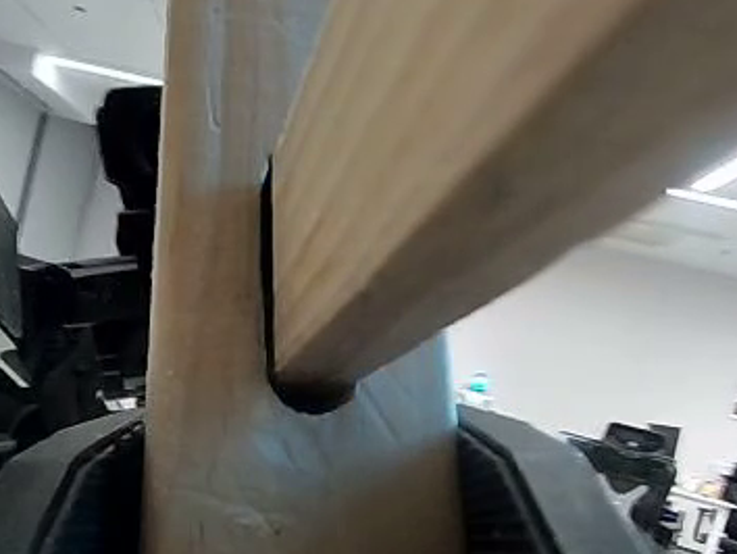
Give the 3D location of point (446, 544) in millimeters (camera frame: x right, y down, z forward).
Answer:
(10, 32, 74)

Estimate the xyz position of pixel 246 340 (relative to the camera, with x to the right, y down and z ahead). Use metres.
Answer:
(-0.015, 0.008, 0.077)

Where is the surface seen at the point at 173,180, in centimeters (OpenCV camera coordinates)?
(-2.6, -1.3, 8.5)

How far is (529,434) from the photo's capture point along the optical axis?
0.080m

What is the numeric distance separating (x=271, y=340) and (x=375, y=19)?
38mm

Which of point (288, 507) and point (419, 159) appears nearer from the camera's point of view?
point (419, 159)

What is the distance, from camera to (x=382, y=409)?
78 millimetres

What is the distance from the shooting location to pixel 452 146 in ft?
0.144

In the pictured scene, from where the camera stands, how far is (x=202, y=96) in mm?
90

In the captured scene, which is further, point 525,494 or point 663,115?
point 525,494

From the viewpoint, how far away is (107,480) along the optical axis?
69mm

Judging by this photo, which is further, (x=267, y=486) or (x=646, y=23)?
(x=267, y=486)

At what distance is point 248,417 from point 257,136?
39 millimetres

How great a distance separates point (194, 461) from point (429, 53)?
50 millimetres

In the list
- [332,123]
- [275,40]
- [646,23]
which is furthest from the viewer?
[275,40]

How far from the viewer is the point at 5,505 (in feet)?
0.196

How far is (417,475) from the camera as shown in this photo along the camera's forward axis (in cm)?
7.7

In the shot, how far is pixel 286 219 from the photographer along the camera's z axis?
0.074 m

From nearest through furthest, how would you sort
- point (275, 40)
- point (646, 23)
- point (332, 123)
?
point (646, 23)
point (332, 123)
point (275, 40)

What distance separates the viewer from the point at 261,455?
0.073 meters

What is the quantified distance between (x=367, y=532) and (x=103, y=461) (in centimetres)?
3.3

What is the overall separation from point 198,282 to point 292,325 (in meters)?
0.017
